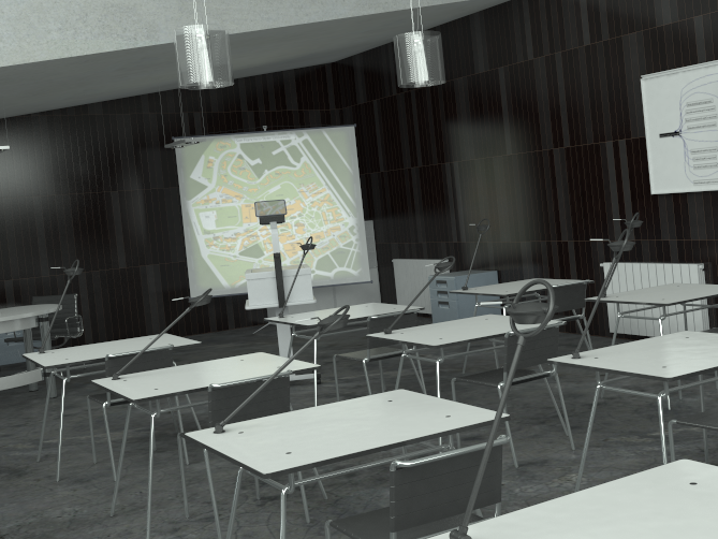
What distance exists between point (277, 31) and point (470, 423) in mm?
5303

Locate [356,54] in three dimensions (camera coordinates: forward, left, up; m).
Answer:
(11.75, 0.03, 2.68)

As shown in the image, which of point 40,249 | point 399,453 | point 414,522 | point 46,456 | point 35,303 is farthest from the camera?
point 40,249

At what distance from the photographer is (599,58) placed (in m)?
8.21

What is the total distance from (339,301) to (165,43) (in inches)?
205

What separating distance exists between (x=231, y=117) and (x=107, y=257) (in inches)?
88.4

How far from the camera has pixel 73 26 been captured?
6676mm

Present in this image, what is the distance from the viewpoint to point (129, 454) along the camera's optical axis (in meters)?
5.88

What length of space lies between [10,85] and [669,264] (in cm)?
548

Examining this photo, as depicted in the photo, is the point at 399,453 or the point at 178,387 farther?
the point at 399,453

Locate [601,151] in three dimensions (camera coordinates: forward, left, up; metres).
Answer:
(8.32, -2.15, 1.04)

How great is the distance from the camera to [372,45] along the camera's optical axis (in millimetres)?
11028

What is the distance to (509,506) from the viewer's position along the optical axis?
4.30m

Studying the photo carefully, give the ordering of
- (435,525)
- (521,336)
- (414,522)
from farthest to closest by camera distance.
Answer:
(435,525)
(414,522)
(521,336)

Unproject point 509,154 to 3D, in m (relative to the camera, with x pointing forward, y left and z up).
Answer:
(9.43, -1.50, 1.15)

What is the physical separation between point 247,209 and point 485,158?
2.74 m

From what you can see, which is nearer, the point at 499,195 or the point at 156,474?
the point at 156,474

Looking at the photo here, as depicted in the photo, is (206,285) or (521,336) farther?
(206,285)

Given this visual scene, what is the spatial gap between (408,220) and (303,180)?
54.1 inches

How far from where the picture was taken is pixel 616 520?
214cm

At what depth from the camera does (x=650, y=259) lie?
26.2ft

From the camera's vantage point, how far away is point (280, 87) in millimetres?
11891

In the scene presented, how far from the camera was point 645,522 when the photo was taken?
2.11 metres
